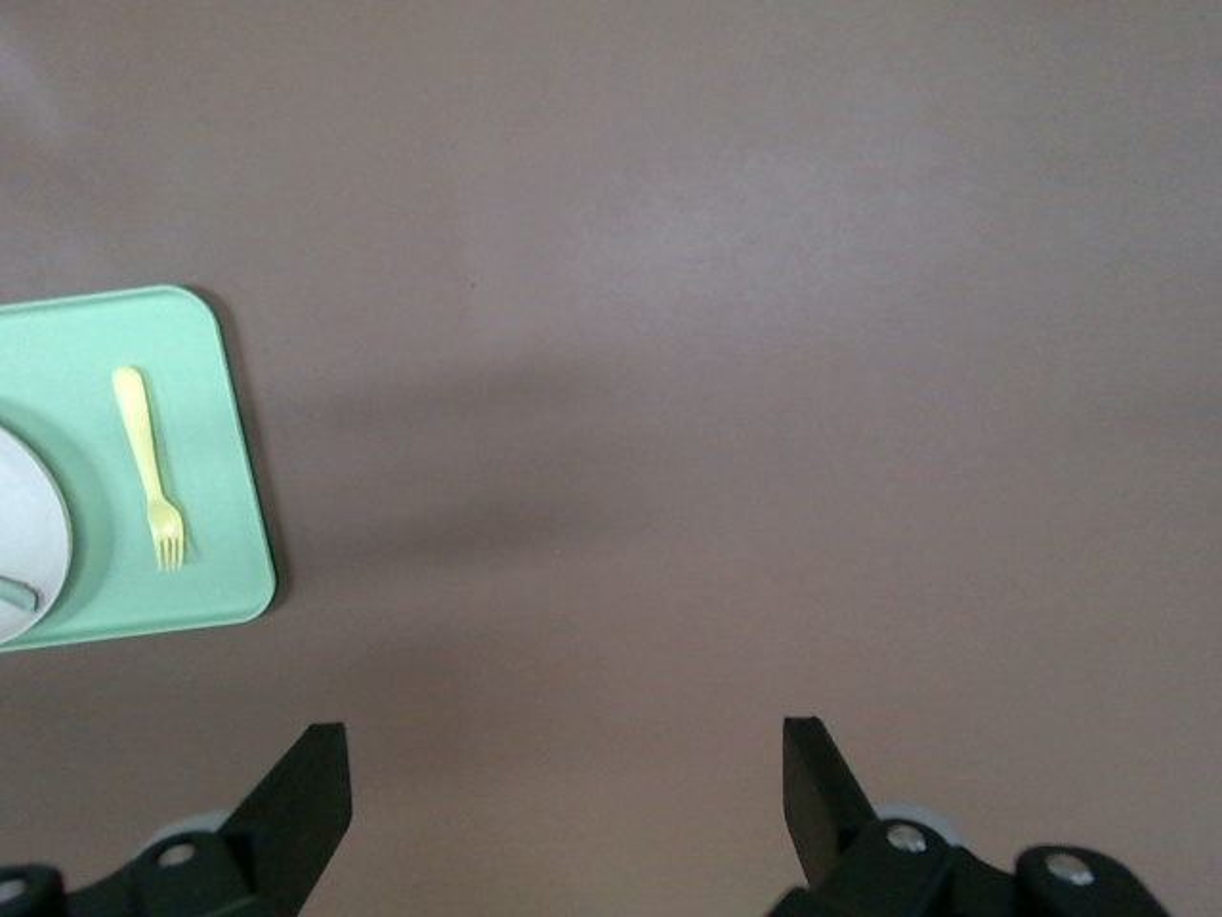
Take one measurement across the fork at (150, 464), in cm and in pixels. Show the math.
Real size ~ 16.0 cm
Edge pixels: (126, 368), (176, 568)
Apparent size = sqrt((176 - 126)**2 + (568 - 368)**2) = 206 px
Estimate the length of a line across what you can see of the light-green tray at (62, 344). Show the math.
Real size ~ 26.9 cm
Edge pixels: (99, 295), (140, 633)
Apparent size = sqrt((140 - 99)**2 + (633 - 295)**2) = 340 px
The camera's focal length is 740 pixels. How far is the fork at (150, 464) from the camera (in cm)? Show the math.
Depth = focal length * real size / apparent size = 740 * 16.0 / 206 = 57.5 cm
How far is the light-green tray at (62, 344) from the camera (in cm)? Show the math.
Depth = focal length * real size / apparent size = 740 * 26.9 / 340 = 58.5 cm
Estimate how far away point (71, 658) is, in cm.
60.7
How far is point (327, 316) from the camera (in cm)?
55.4
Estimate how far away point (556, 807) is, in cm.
63.8
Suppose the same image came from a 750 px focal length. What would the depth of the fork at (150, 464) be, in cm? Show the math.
Depth = focal length * real size / apparent size = 750 * 16.0 / 206 = 58.3 cm
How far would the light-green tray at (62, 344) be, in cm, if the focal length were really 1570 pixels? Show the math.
Depth = focal length * real size / apparent size = 1570 * 26.9 / 340 = 124.2 cm
